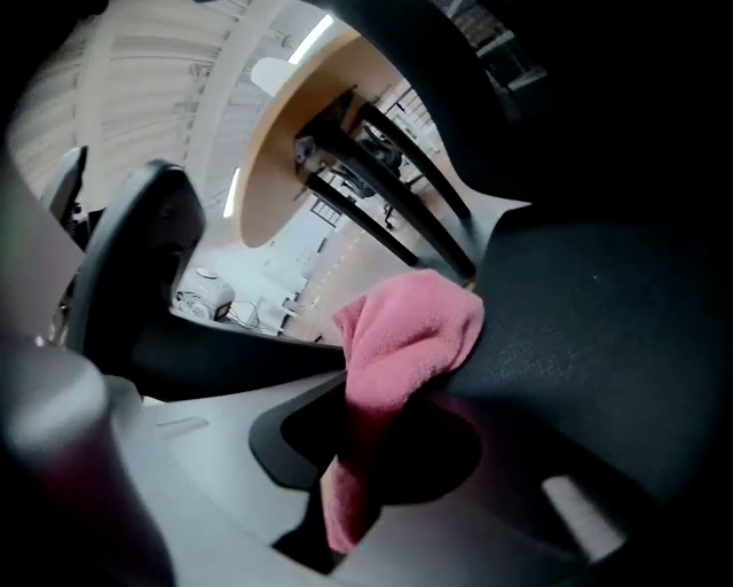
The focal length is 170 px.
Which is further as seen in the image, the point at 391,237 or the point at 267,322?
the point at 267,322

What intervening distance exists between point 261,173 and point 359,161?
0.237 m

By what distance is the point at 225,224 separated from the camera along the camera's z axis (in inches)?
136.05

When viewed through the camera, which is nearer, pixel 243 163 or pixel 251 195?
pixel 243 163

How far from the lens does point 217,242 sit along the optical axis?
10.307ft

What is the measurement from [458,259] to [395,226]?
999 millimetres

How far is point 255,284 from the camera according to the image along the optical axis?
11.140 feet

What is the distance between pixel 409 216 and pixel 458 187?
832mm

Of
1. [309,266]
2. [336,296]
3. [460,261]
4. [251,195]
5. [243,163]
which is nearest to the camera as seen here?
[243,163]

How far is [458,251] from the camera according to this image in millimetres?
551

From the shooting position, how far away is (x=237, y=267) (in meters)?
3.276

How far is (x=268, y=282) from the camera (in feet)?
11.937

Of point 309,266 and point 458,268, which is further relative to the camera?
point 309,266

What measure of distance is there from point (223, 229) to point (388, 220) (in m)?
4.227

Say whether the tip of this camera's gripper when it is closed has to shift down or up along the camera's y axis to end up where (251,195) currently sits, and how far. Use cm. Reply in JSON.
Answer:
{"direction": "up", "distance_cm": 23.4}

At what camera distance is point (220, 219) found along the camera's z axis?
339.3 cm

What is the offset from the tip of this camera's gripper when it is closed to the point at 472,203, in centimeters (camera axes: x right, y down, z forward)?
(57.5, -51.9, 69.5)

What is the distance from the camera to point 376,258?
145.8 cm

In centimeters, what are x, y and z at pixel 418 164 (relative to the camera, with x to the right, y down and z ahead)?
(22.3, -54.9, 65.0)

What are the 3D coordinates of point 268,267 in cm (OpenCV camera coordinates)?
(-240.3, -51.3, 381.6)

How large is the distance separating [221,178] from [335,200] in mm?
3887

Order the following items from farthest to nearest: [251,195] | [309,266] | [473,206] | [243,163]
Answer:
[309,266], [473,206], [251,195], [243,163]

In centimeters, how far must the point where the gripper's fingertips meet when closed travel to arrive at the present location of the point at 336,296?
173.2

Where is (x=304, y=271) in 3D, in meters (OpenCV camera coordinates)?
(-1.749, -0.487, 4.533)

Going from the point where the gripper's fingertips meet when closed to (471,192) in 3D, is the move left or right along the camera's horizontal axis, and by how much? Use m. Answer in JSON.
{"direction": "right", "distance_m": 0.617}

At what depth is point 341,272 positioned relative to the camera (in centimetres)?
210.6

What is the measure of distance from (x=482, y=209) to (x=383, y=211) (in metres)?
1.452
